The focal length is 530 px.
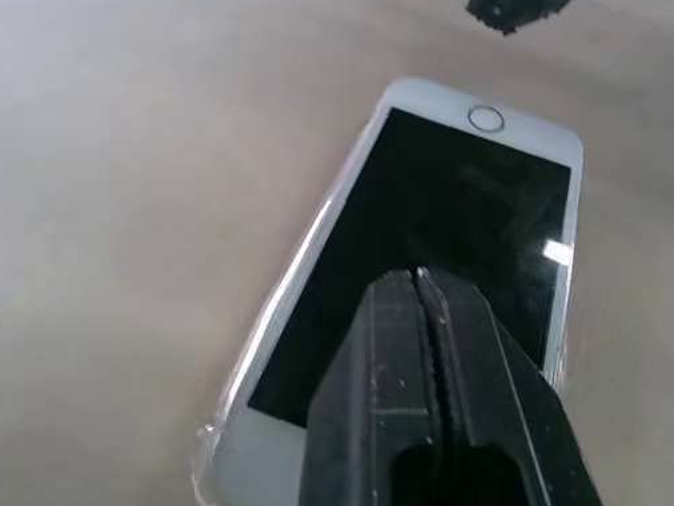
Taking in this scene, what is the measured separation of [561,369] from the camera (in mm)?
109

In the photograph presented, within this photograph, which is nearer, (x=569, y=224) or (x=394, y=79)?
(x=569, y=224)

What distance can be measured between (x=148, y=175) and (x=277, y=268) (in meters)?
0.04

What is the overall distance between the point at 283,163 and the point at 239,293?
4.1 centimetres

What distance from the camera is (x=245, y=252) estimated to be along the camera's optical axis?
116 millimetres

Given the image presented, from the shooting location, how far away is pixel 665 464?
98 mm

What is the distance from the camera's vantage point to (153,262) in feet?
0.36

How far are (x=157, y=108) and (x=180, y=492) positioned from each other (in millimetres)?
98

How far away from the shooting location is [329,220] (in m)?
0.12

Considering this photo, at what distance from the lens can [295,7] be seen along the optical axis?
18.4 centimetres

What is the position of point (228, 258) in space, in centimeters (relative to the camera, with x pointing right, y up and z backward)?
(-2.3, -0.1, -11.5)

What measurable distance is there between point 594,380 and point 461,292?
0.05m

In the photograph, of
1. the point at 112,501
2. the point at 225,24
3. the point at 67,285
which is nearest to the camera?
the point at 112,501

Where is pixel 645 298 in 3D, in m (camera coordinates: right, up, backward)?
(0.076, -0.011, -0.125)

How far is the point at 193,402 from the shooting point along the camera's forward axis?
0.09 metres

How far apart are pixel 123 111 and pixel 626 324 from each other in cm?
13.6

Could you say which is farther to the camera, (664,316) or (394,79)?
(394,79)

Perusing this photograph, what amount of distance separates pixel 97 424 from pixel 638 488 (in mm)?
98

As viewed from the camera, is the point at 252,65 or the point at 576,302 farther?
the point at 252,65

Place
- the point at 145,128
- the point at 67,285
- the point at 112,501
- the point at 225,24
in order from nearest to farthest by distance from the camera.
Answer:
the point at 112,501
the point at 67,285
the point at 145,128
the point at 225,24

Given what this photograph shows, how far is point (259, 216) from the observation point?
0.12 meters

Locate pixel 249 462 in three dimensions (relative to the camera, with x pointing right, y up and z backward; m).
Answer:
(-0.013, -0.033, -0.081)

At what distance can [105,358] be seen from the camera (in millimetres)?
97
